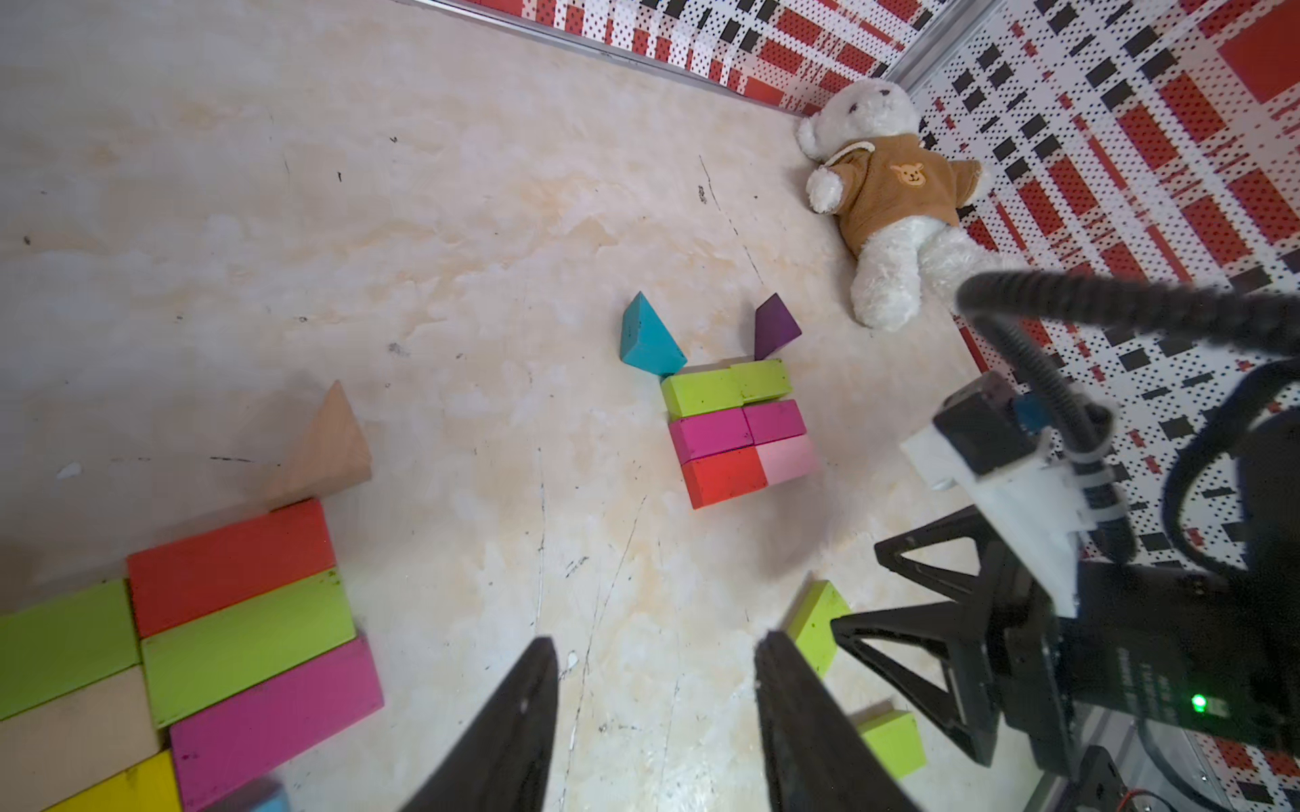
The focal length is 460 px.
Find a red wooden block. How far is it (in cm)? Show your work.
Pixel: (200, 573)
Endpoints: (217, 530), (240, 602)
Apparent span = sqrt((240 - 217)^2 + (602 - 530)^2) = 76 px
True span: about 2.8 cm
Depth = focal length * true span / apparent span = 460 * 2.8 / 76 = 16.9 cm
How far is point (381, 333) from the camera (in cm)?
25.6
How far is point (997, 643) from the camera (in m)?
0.194
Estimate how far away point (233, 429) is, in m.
0.209
